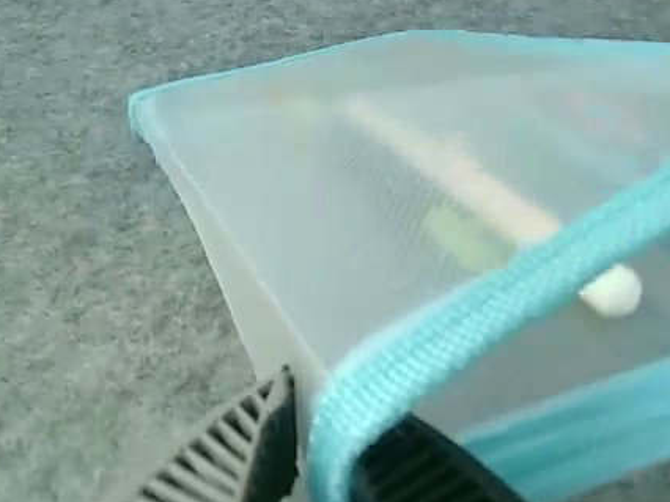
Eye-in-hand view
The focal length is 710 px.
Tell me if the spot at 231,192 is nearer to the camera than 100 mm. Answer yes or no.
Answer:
no
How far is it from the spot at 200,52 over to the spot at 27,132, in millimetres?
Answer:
77 mm
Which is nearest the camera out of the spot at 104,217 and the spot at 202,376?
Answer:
the spot at 202,376
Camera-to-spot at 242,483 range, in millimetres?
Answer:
95 mm
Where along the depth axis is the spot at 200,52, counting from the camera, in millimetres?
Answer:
309 mm
